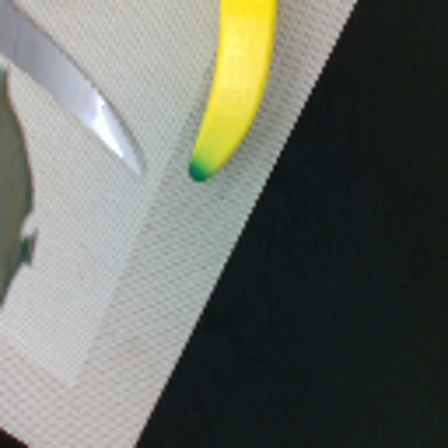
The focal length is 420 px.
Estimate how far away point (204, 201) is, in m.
0.21
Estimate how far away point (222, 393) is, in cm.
24.9
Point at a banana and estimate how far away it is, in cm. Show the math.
Position in the image: (246, 26)
Edge pixels: (215, 86), (260, 95)
Size in the image = sqrt((260 - 215)^2 + (95 - 86)^2) = 46 px
True size: about 1.9 cm
Depth = focal length * true size / size in the image = 420 * 1.9 / 46 = 17.3 cm
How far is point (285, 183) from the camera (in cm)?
20.7
